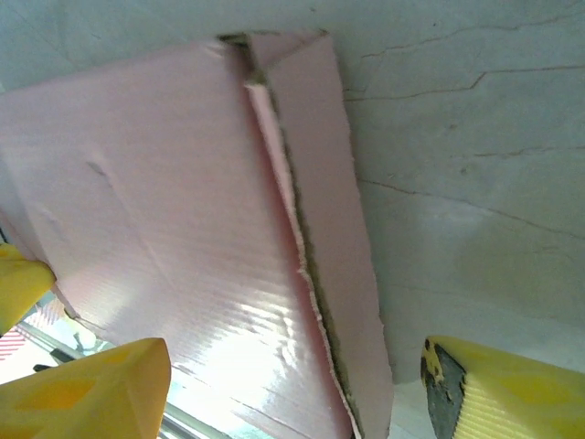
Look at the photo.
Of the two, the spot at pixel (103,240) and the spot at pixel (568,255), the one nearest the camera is the spot at pixel (568,255).
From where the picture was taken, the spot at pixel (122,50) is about 122 mm away.
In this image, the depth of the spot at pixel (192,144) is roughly 76 mm.
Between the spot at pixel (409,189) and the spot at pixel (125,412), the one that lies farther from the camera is the spot at pixel (409,189).
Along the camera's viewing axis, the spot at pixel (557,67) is 64 mm out.
